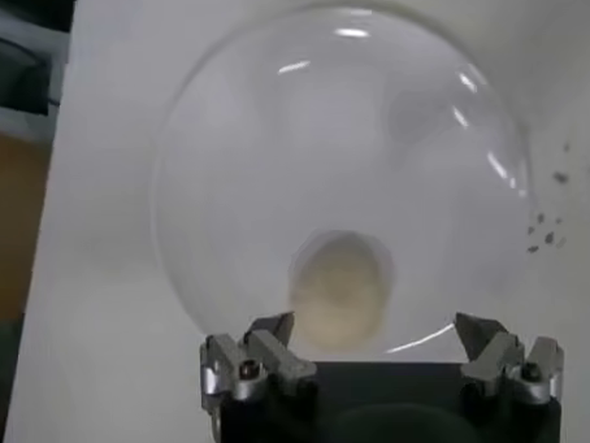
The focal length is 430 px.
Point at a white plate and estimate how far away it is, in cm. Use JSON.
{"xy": [341, 129], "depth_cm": 36.6}
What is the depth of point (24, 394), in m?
0.36
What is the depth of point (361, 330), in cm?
37.5
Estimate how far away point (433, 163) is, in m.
0.38
